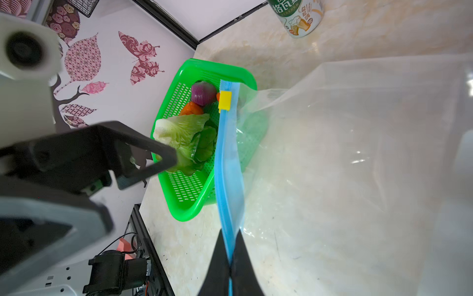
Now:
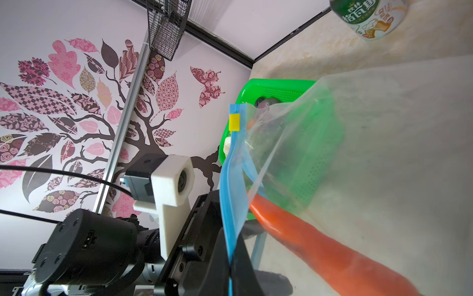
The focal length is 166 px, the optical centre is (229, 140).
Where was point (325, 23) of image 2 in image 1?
[263, 14]
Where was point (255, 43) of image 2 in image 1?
[201, 22]
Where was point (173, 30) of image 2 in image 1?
out of view
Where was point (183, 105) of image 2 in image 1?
[107, 78]
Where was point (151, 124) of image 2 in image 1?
[58, 97]
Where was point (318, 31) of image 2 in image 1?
[257, 21]
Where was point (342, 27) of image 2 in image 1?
[276, 21]
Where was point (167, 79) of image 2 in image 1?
[83, 40]
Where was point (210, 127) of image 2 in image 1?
[143, 109]
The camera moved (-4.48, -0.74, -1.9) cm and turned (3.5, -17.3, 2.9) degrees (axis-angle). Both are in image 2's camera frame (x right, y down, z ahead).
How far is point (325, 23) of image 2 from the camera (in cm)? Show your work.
Same point in image 1: (263, 14)
Lens distortion: small, but non-square pixels can throw off triangulation
Depth: about 42.6 cm
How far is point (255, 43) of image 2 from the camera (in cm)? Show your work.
Same point in image 1: (201, 22)
Lens distortion: small, but non-square pixels can throw off triangulation
Depth: about 70.0 cm
